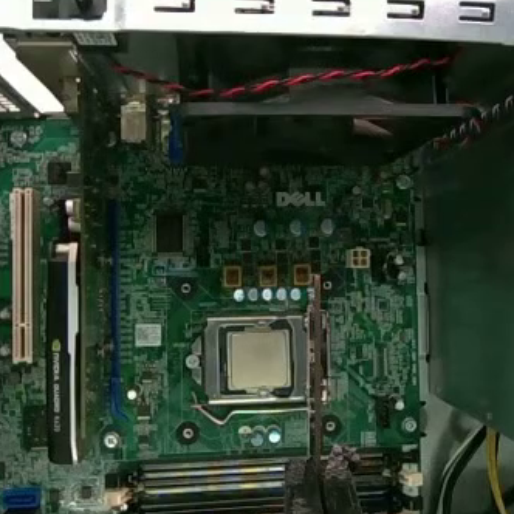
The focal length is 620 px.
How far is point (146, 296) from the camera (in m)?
0.320
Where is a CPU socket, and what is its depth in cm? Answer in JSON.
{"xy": [256, 359], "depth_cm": 31.9}
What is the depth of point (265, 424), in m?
0.324
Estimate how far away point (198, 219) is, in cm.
32.5
